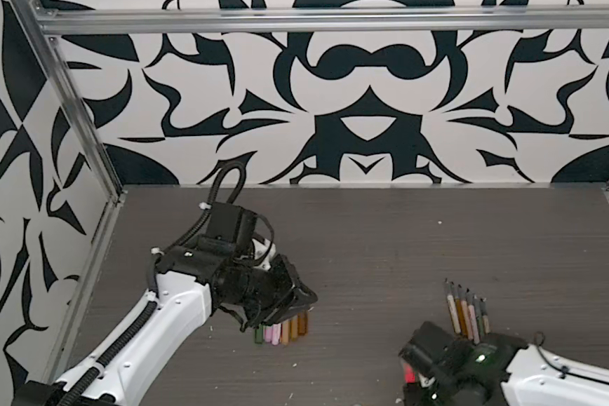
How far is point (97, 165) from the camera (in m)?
1.19
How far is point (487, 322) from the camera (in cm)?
99.5
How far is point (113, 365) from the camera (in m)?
0.48
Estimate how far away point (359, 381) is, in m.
0.93
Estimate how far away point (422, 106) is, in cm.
112.0
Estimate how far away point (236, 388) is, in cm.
92.8
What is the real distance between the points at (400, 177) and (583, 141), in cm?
41.6
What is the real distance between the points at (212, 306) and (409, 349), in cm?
25.3
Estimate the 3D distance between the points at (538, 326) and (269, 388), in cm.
50.7
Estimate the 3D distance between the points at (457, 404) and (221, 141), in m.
0.78
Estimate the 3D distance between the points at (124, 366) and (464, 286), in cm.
72.3
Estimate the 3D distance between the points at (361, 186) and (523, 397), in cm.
76.9
